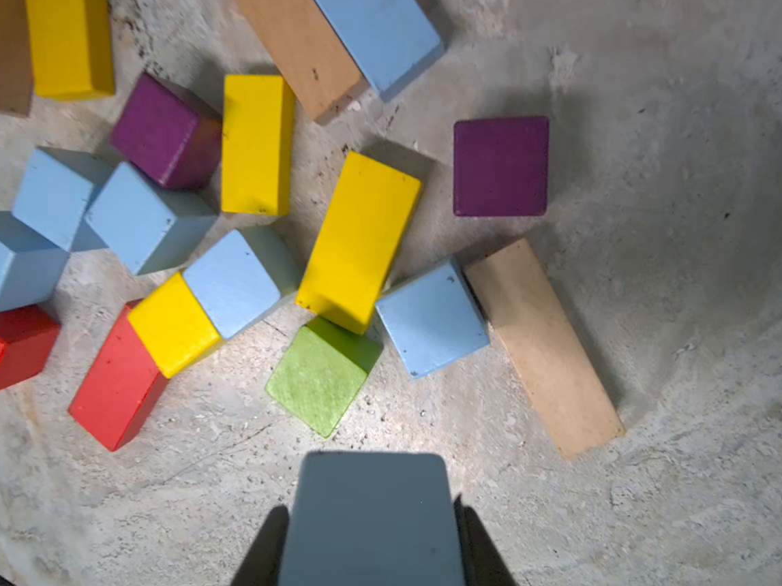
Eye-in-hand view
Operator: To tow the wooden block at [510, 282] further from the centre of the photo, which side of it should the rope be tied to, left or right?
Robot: Right.
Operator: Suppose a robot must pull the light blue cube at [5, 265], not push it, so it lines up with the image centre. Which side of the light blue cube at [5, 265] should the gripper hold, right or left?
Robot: Right.
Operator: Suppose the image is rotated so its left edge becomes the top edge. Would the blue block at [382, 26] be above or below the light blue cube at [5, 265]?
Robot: Below.
